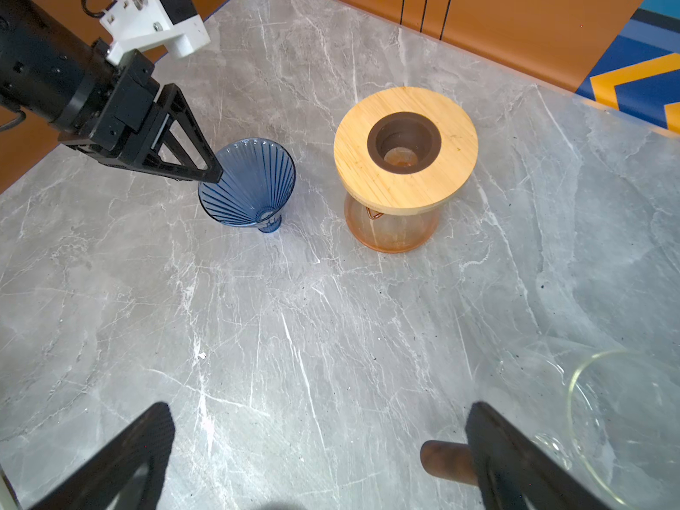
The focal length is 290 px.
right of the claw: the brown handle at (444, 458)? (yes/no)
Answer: yes
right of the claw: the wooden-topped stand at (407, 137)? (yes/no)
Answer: yes
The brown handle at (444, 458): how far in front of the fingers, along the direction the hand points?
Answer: 5.7 cm
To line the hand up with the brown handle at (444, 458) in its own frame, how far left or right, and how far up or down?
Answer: right 8.6 cm / down 12.4 cm
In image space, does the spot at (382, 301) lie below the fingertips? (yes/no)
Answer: no
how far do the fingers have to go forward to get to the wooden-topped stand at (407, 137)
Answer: 21.6 cm
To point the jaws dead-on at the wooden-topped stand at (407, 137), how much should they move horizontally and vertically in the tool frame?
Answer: right 7.9 cm / up 5.4 cm
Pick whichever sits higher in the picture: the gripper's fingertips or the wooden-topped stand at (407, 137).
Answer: the wooden-topped stand at (407, 137)
